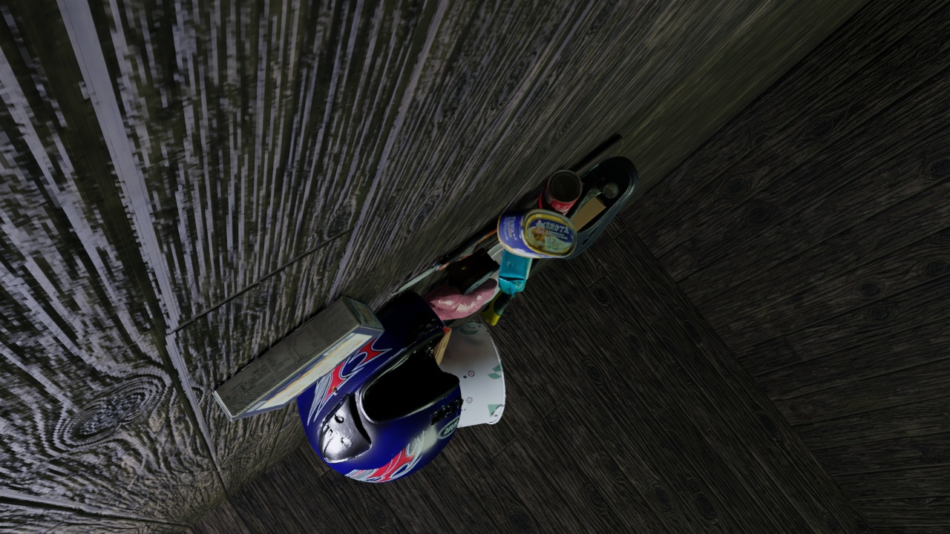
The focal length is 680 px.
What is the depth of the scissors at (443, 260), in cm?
102.7
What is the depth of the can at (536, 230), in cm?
105.8
